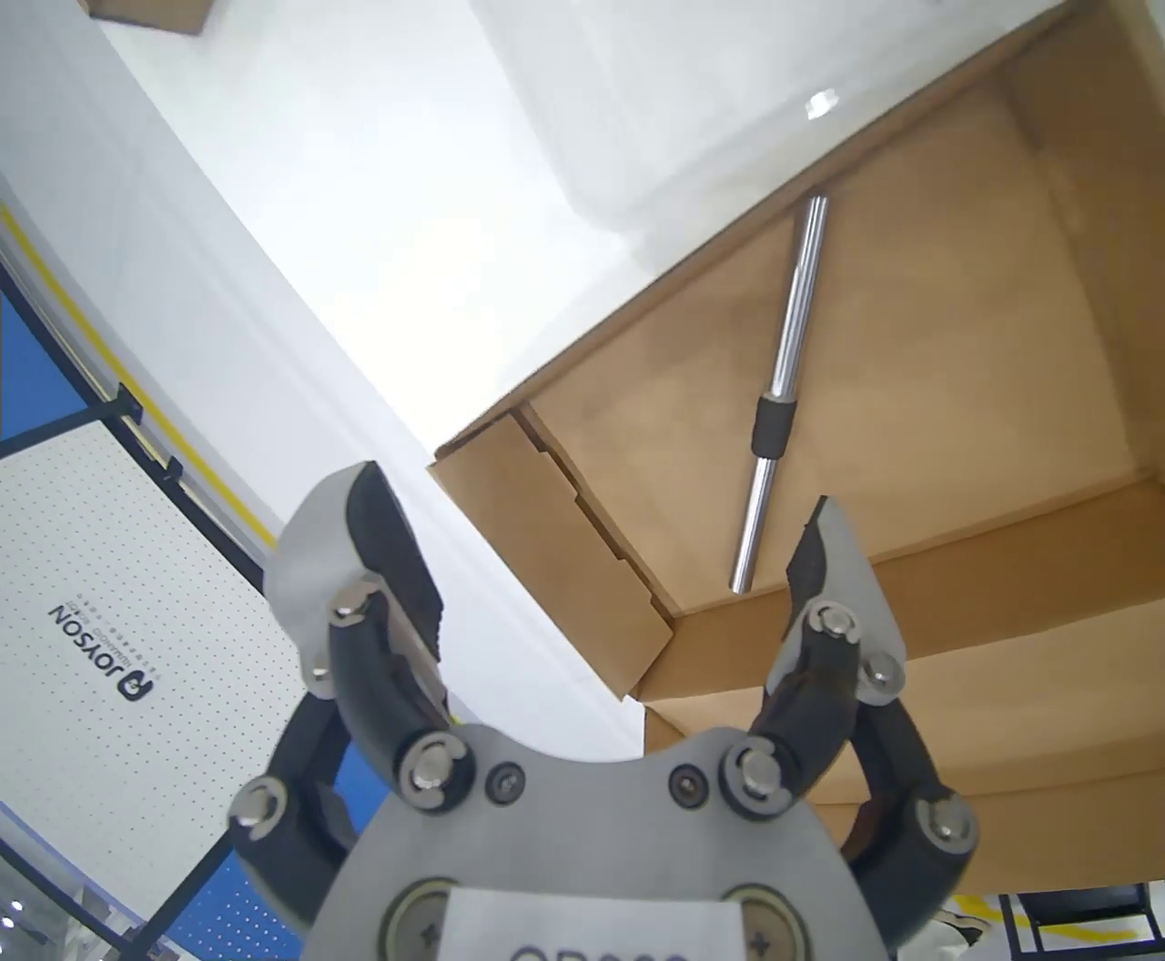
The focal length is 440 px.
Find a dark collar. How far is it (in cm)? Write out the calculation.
Location: (779, 400)
Edges: (768, 457), (777, 398)
Apparent size = sqrt((777 - 768)^2 + (457 - 398)^2) = 60 px
Real size: about 3.1 cm
Distance = focal length * real size / apparent size = 440 * 3.1 / 60 = 22.7 cm
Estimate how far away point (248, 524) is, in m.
1.520
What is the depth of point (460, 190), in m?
0.236
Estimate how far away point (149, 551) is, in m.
1.301
